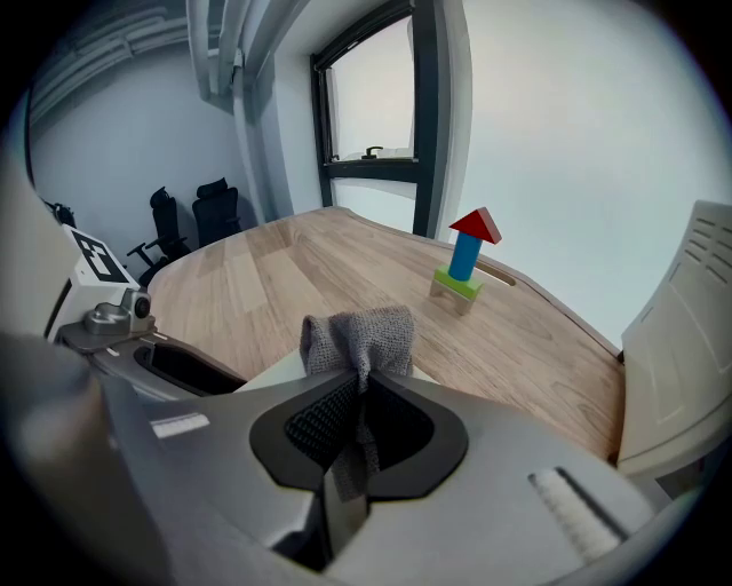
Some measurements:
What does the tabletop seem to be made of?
It looks like wood, or a surface with a wood-grain finish.

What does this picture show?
It shows a wide-angle view from a gripper pinching a grey cloth above a table with a little tower of toy blocks on it.

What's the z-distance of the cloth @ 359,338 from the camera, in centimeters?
10.7

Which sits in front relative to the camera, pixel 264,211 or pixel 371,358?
pixel 371,358

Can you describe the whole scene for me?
A gripper is holding a grey cloth over a wooden table, where a small stack of colourful blocks stands near the far edge. Behind the table are a dark-framed window, pale walls and some black office chairs. Part of another robotic-looking device with a black-and-white square marker is visible on the left.

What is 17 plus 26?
17 plus 26 is 43.

